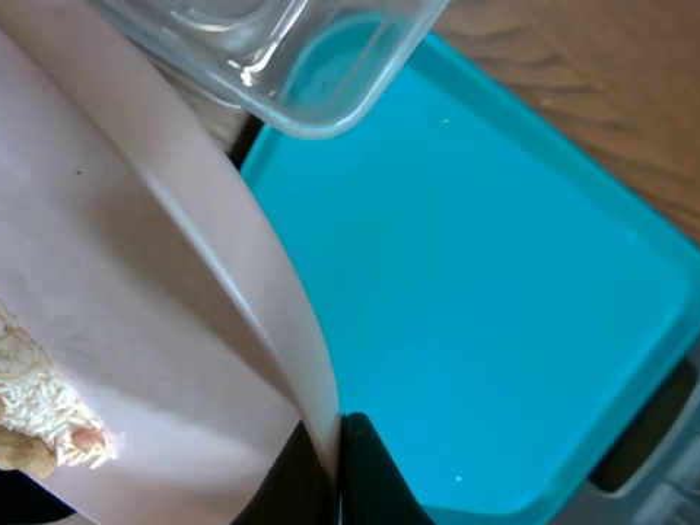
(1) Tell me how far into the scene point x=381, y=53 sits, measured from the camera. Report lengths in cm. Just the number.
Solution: 13.4
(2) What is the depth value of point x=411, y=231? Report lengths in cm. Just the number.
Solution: 27.8
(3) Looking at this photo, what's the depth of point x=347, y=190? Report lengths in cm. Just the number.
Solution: 25.3
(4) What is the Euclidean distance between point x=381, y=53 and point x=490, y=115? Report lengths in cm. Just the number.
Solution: 14.8
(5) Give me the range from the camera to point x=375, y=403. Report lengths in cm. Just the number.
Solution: 32.6
